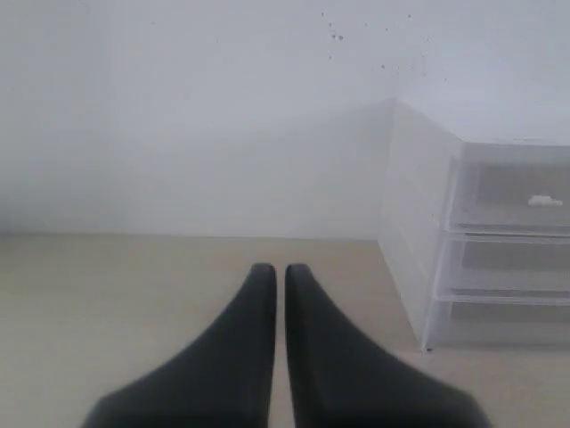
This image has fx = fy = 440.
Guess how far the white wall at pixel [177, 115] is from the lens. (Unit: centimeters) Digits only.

62.3

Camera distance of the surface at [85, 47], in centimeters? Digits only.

58.7

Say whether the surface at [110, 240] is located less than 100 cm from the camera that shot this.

yes

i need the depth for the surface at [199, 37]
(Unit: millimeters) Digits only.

582

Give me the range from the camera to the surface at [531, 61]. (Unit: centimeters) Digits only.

59.4

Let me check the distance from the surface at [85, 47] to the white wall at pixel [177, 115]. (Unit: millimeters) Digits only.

143

